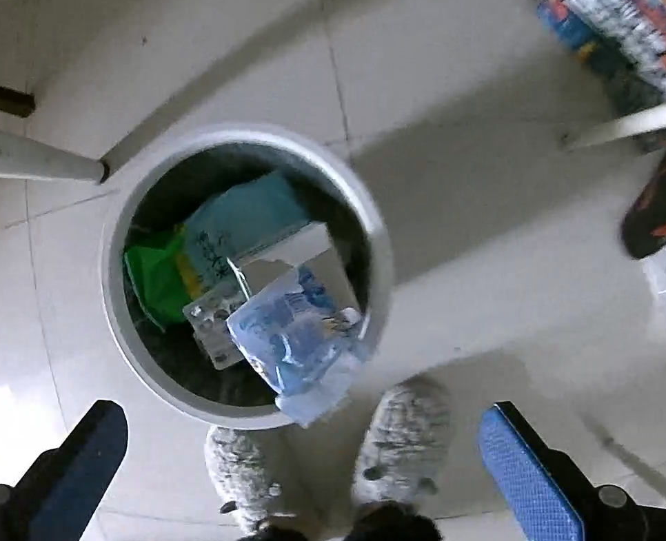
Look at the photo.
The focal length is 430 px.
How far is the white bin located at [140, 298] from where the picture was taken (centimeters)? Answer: 37.1 cm, roughly.
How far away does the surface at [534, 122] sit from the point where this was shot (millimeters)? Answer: I'd say 554 mm.
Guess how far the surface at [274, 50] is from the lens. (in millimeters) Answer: Roughly 588 mm.
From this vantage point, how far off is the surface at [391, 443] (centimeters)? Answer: 53.6 cm or so.
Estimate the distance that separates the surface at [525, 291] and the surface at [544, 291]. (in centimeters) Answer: About 3.2 cm, straight-line.
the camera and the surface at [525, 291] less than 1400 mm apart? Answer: yes
